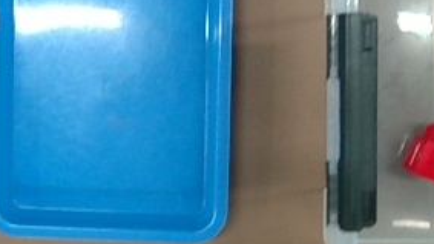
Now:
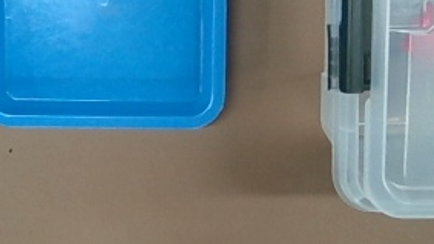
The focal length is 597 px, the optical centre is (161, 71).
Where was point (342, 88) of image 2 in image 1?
[341, 224]
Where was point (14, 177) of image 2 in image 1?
out of view
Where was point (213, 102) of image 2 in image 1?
[216, 217]
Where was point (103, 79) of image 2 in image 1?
[108, 190]
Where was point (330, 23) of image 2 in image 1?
[329, 160]
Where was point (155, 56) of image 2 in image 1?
[160, 168]
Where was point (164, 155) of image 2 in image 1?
out of view
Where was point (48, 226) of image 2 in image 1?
out of view
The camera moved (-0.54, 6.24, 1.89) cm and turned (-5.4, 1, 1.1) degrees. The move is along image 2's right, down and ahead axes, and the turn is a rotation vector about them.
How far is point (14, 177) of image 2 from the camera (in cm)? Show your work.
In image 1: out of view, so can't triangulate
Estimated depth ≈ 66.9 cm
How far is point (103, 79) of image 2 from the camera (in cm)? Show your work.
In image 1: (108, 190)
Lens distortion: small
Corrected for the turn = (108, 190) rotated by (5.4, -1, -1.1) degrees = (100, 134)
Parallax in y = 134 − 79 = 55 px
Pixels from centre = 134 − 71 = 63 px
Depth = (focal length × move down − pixels from centre × move ahead) ÷ parallax = (597 × 6.24 − 63 × 1.89) ÷ 55 = (3725.28 − 119.07) ÷ 55 = 3606.21 ÷ 55 = 65.6 cm
